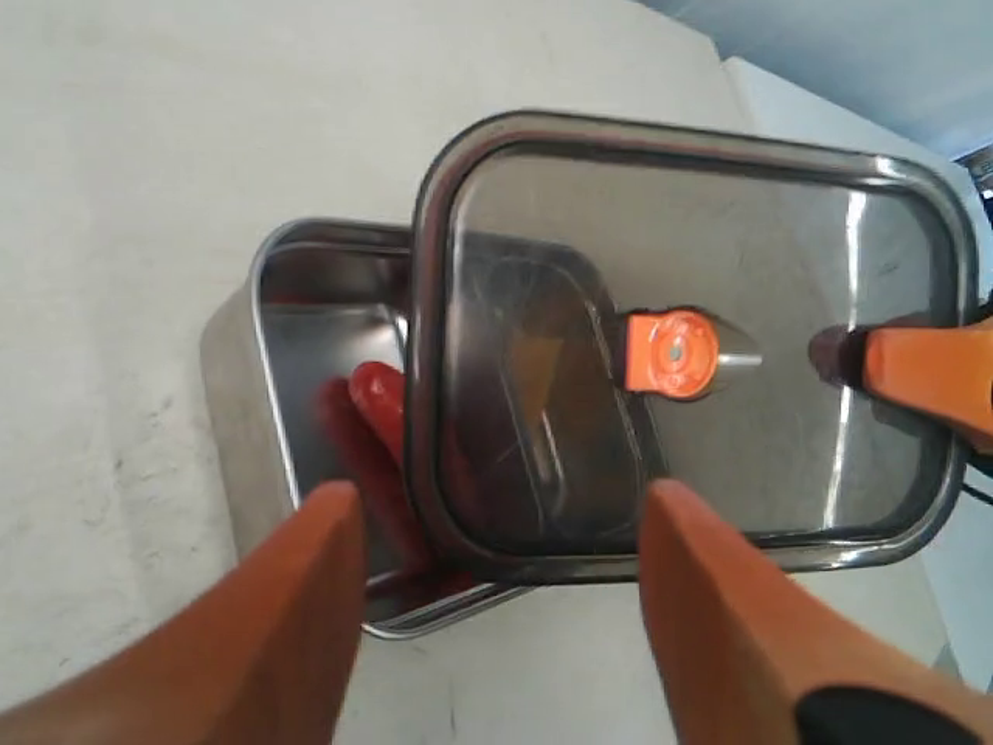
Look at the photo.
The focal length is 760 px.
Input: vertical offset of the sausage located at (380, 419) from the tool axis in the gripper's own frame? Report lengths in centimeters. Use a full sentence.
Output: The up/down offset of the sausage located at (380, 419) from the tool axis, in the gripper's own frame, is 7.4 centimeters down.
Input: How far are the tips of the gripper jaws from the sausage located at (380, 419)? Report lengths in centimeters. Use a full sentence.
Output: The sausage located at (380, 419) lies roughly 21.0 centimeters from the fingertips.
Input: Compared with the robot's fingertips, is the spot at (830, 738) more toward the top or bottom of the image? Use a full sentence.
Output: The spot at (830, 738) is nearer the bottom of the image than the robot's fingertips.
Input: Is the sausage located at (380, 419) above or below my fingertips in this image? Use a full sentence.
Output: In the image, the sausage located at (380, 419) is above the fingertips.
